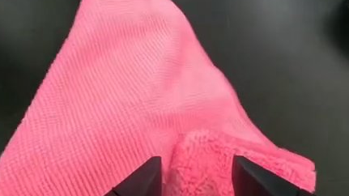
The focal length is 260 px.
Question: Estimate the distance from the fingertips to the pink towel located at 198,179. Report lengths in cm.
Answer: 1 cm

